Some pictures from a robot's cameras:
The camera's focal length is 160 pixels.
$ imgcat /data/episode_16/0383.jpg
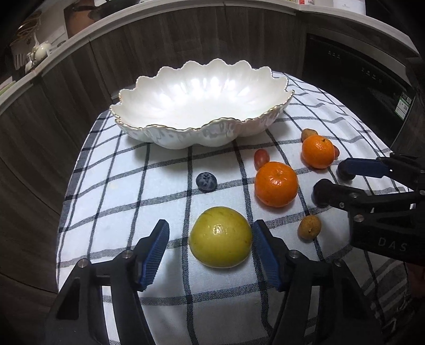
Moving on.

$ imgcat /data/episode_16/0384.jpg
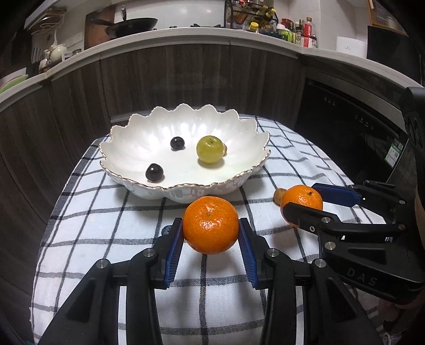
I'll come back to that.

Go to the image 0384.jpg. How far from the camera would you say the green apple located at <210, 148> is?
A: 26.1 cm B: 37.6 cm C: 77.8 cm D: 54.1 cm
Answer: A: 26.1 cm
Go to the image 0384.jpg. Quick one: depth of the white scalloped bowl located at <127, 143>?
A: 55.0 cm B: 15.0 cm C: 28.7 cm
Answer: C: 28.7 cm
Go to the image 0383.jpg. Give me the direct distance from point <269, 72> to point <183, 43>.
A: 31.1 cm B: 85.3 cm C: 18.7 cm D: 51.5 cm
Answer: D: 51.5 cm
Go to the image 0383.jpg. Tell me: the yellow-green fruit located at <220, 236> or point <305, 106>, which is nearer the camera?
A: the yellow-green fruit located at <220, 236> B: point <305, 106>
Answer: A: the yellow-green fruit located at <220, 236>
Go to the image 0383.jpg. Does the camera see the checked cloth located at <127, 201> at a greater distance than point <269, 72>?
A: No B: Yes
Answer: A: No
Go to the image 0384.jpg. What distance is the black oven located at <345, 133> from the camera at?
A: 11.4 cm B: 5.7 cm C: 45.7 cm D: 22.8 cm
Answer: C: 45.7 cm
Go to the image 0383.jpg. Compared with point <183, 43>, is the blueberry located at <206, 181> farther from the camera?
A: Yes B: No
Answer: B: No
